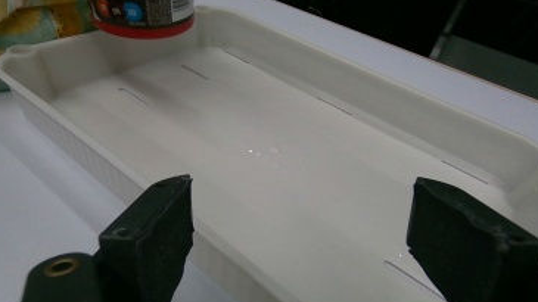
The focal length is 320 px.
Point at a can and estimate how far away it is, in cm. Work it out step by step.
Pixel: (130, 15)
Edges: (92, 16), (192, 16)
Span in the image = 192 - 92 = 100 px
Real span ≈ 6.3 cm
Distance = focal length * real span / span in the image = 320 * 6.3 / 100 = 20.2 cm
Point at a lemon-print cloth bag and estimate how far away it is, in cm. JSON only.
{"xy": [3, 19], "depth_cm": 21.4}
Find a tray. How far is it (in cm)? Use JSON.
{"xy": [302, 139], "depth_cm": 24.3}
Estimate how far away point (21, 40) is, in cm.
22.3
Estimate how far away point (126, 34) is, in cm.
20.4
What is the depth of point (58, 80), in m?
0.24
